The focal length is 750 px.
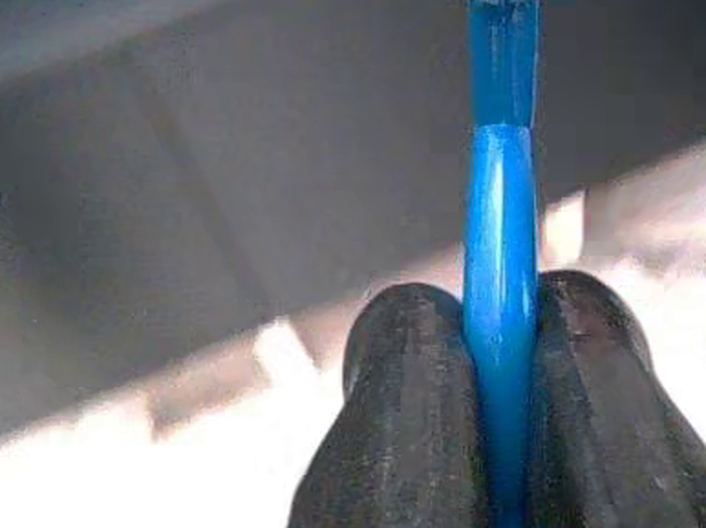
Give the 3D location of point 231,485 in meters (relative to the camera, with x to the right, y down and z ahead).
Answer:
(-0.141, 0.259, 0.885)

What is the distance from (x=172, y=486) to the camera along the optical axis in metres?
0.902

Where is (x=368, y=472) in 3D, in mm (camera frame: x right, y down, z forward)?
(1, 17, 62)

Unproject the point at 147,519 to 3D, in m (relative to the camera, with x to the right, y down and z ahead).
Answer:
(-0.237, 0.297, 0.884)

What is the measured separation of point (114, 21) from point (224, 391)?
57.2 centimetres

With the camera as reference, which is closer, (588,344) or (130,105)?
(588,344)

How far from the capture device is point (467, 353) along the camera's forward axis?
0.083m

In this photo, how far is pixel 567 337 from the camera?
7.5cm

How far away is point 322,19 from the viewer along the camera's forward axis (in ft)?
1.693

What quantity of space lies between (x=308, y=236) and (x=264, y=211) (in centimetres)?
5.0

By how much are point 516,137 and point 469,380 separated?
3.2 centimetres

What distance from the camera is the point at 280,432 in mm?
913

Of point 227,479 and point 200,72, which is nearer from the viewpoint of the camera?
point 200,72

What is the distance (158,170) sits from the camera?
559mm

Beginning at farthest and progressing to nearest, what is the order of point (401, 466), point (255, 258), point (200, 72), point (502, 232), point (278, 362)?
point (278, 362), point (255, 258), point (200, 72), point (502, 232), point (401, 466)

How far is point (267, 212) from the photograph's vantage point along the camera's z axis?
614 millimetres

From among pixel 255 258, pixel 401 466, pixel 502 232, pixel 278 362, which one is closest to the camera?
pixel 401 466

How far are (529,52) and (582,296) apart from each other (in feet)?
0.105

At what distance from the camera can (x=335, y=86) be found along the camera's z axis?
0.551 metres

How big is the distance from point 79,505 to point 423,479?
3.139 feet

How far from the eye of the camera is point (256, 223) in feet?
2.028

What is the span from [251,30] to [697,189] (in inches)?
29.07

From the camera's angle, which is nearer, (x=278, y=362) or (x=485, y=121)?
(x=485, y=121)
